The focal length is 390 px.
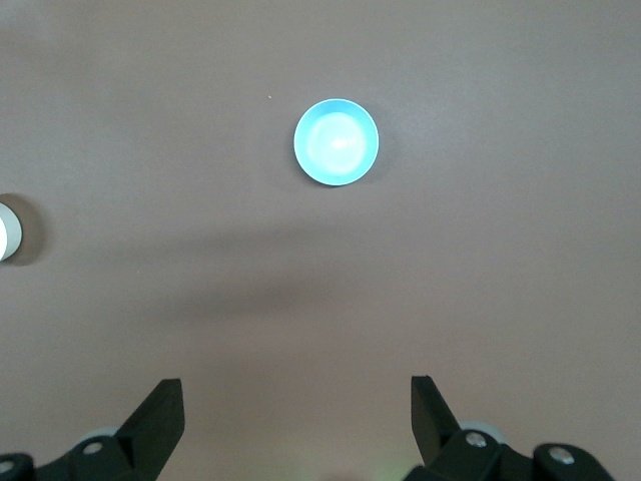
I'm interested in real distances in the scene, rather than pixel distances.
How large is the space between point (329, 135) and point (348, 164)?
0.052 metres

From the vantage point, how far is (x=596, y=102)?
56.1 cm

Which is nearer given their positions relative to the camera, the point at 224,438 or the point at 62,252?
the point at 62,252

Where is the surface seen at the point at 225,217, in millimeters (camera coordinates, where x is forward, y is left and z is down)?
(618, 155, -38)

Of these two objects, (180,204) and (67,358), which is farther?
(67,358)

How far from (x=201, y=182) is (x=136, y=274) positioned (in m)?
0.191

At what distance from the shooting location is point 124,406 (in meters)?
0.686

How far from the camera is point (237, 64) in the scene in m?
0.575

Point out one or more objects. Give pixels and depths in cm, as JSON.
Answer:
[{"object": "white bowl", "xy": [5, 228], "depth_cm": 58.9}, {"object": "blue bowl", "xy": [338, 143], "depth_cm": 58.9}]

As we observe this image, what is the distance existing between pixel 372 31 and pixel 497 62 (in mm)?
187

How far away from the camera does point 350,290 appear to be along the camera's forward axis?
2.066 ft

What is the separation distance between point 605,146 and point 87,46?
2.597 ft

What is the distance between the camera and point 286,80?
0.575m

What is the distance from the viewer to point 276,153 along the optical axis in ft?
1.956

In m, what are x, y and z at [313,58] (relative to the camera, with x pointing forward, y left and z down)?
(0.568, 0.013, -0.270)

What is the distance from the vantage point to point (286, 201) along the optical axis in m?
0.609

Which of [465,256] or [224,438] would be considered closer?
[465,256]

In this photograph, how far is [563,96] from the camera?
56.2 centimetres
